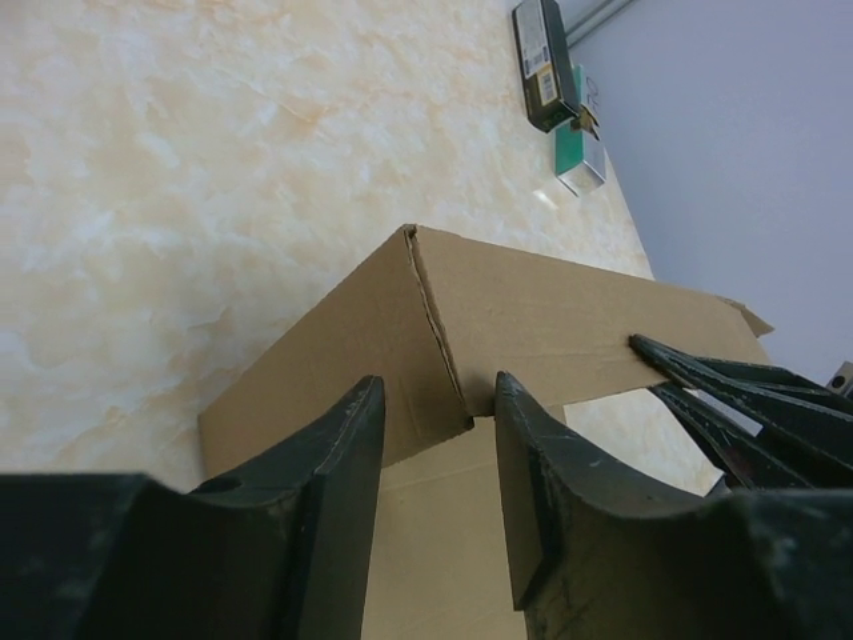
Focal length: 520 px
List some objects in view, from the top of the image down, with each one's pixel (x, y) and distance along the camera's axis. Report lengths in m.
black box: [551, 99]; 0.612 m
green and white box: [580, 164]; 0.612 m

